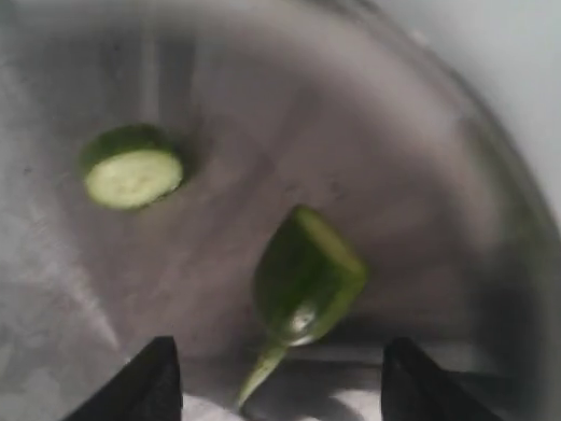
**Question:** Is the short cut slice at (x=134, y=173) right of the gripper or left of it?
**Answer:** left

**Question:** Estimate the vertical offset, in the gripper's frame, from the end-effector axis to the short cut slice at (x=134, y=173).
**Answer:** 37 mm up

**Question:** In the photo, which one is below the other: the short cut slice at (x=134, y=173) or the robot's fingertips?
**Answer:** the robot's fingertips

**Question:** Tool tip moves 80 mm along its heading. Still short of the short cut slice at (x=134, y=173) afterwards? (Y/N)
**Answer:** N

